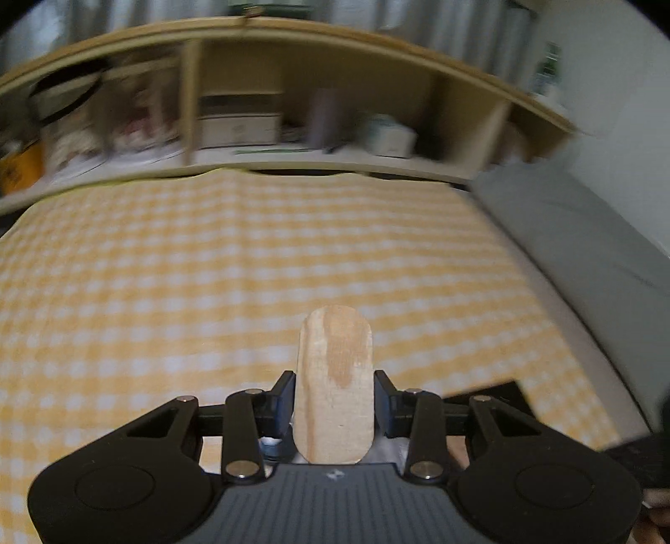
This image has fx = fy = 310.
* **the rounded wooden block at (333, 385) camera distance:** 13.7 cm
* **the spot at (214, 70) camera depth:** 45.3 cm
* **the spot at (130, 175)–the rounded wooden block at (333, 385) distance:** 57.0 cm
